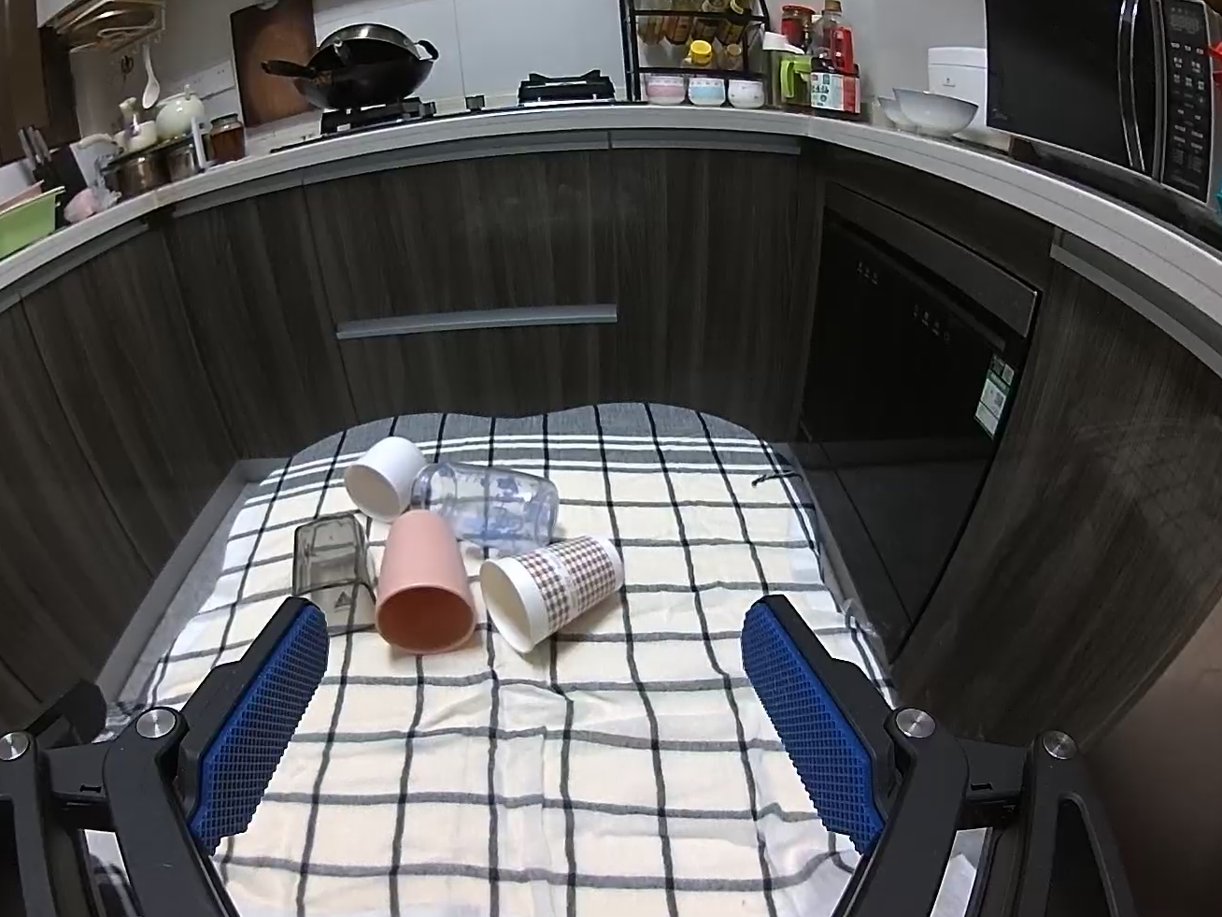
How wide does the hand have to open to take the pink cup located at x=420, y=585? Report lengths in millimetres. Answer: ~66 mm.
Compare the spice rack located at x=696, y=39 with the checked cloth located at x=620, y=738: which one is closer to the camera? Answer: The checked cloth.
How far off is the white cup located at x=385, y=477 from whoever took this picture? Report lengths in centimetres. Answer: ~51.6 cm.
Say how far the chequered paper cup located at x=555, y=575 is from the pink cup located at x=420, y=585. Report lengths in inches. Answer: ~3.7 in.
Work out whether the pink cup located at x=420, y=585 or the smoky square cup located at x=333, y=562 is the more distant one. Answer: The smoky square cup.
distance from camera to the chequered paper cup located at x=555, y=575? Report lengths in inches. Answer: ~15.7 in.
